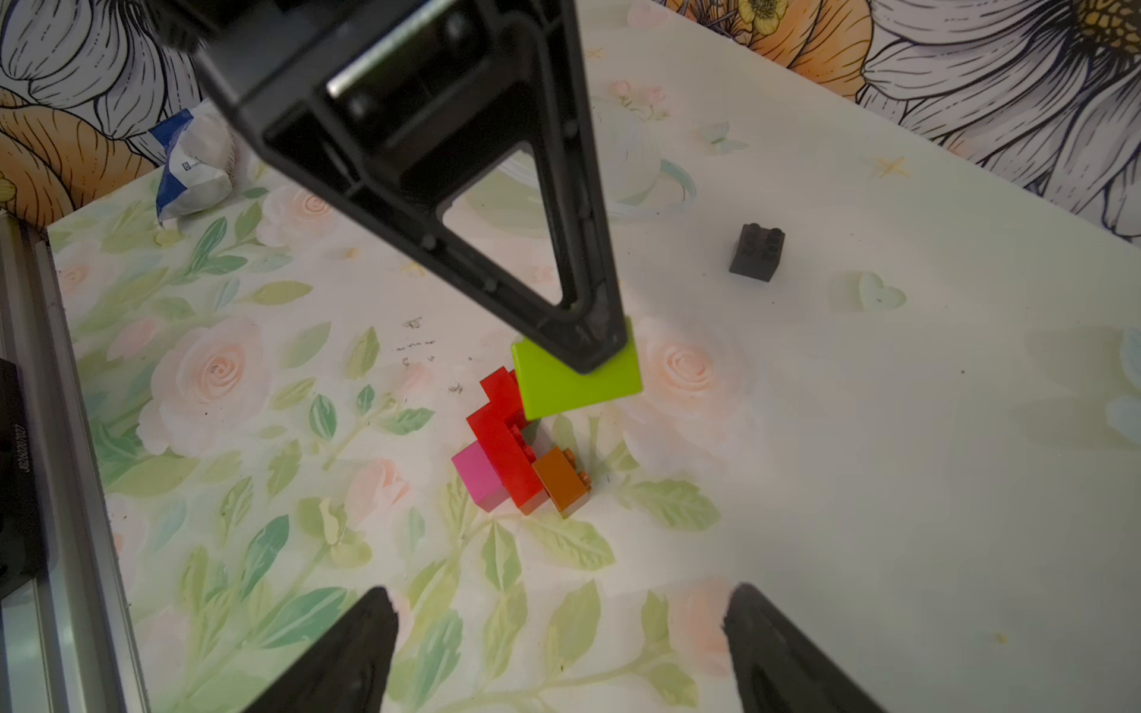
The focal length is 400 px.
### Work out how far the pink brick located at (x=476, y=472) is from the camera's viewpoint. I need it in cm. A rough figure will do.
24 centimetres.

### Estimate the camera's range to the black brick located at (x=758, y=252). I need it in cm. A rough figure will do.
Maybe 30 centimetres.

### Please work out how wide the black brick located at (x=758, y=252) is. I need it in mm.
roughly 32 millimetres

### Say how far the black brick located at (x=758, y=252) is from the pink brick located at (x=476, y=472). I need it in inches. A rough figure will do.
That's roughly 10 inches.

